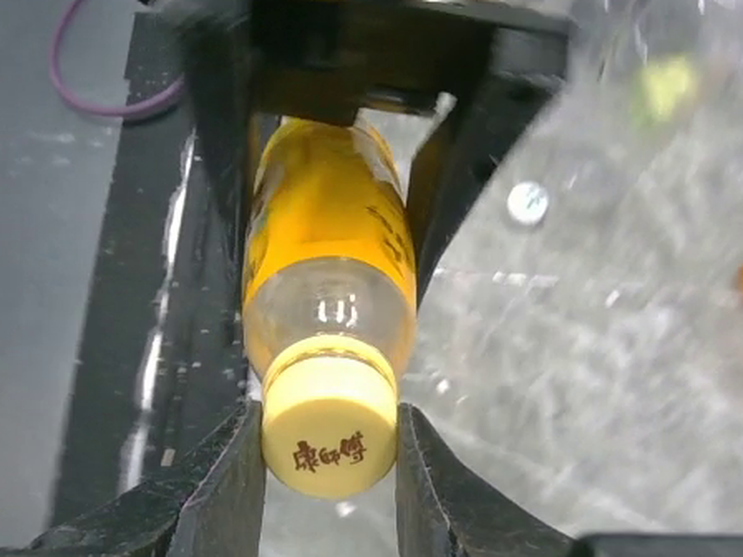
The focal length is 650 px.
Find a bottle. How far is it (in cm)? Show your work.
Position in the image: (330, 280)
Edge pixels: (242, 309), (415, 309)
Apparent span = 415 - 242 = 173 px
Actual span ≈ 4.6 cm
Depth = focal length * actual span / apparent span = 650 * 4.6 / 173 = 17.3 cm
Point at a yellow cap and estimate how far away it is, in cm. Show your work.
Position in the image: (330, 392)
Edge pixels: (330, 335), (330, 498)
Apparent span = 498 - 335 = 163 px
Actual span ≈ 3.5 cm
Depth = focal length * actual span / apparent span = 650 * 3.5 / 163 = 14.0 cm
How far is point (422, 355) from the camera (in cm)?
45.7
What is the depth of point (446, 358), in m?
0.456
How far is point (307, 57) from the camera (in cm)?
18.5
